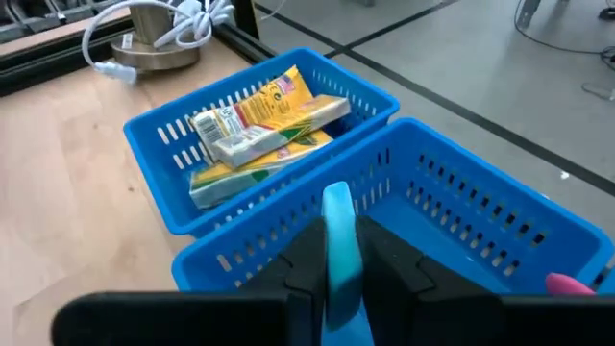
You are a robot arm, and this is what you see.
### the spot at pixel (454, 43) further from lens than the spot at pixel (282, 319)
(Y/N)
Y

### In terms of distance to the camera, which is greater: the spot at pixel (473, 61) or the spot at pixel (296, 101)?
the spot at pixel (473, 61)

### Find which of the spot at pixel (374, 331) and the spot at pixel (478, 65) lies farther from the camera.
the spot at pixel (478, 65)

### In this picture, how far from the camera is the spot at pixel (428, 216)? No need to be exact.
approx. 195 millimetres

### Find the real distance, not the image one, between the spot at pixel (296, 101) and the spot at pixel (454, 43). No need to be exact.
approx. 2143 millimetres

### Kindly provide the distance between the spot at pixel (282, 319) and the spot at pixel (478, 65). No need to be exact.
approx. 2126 millimetres

